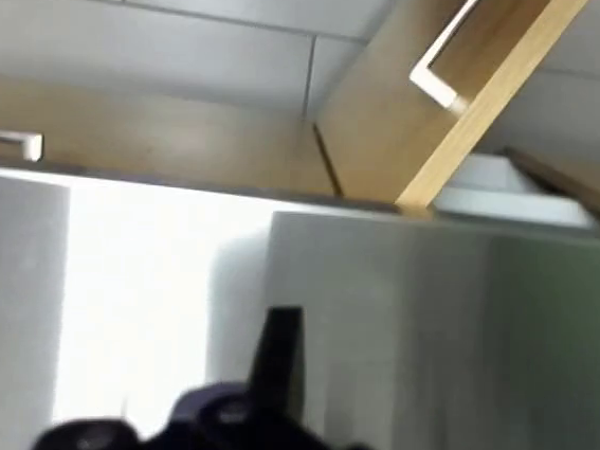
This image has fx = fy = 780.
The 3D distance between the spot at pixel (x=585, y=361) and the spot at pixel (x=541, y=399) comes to 0.038 metres.
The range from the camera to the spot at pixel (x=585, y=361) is 0.486 metres.
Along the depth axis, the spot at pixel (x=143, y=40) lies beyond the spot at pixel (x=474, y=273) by 0.842 metres.
